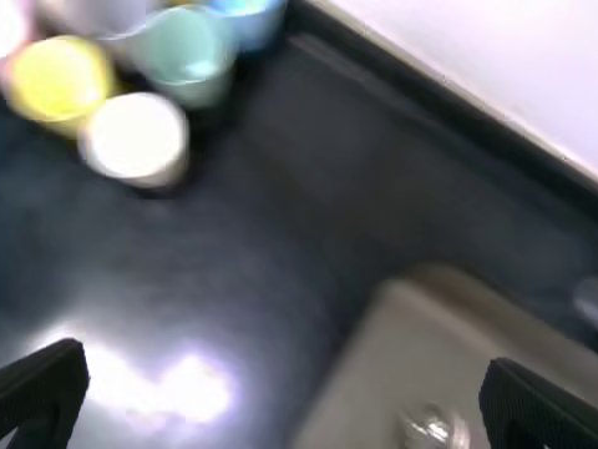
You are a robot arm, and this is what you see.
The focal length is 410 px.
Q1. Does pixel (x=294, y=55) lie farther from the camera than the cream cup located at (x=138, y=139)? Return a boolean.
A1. True

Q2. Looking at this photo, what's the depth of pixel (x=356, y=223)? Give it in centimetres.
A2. Maybe 45cm.

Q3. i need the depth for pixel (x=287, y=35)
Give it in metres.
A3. Somewhere near 0.46m.

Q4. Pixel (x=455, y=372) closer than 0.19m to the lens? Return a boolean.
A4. False

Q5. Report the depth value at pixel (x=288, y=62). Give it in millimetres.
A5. It's 460mm away.

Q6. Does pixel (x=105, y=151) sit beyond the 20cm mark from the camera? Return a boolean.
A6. True

